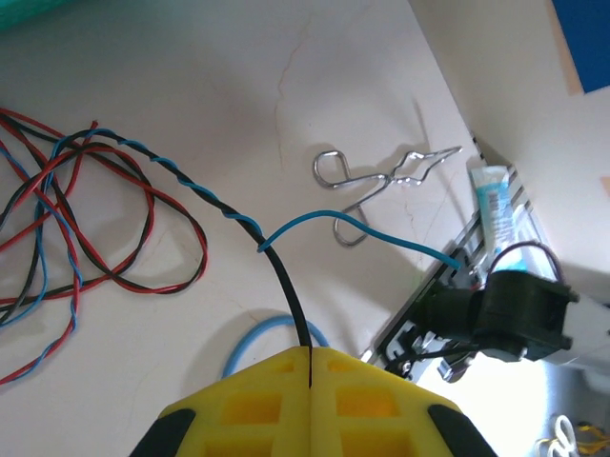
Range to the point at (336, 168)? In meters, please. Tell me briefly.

Estimated at 0.411 meters.

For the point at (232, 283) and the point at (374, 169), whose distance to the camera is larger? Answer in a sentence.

My answer is the point at (374, 169).

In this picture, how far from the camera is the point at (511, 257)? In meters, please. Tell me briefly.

Looks like 0.579 meters.

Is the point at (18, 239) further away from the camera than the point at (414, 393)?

yep

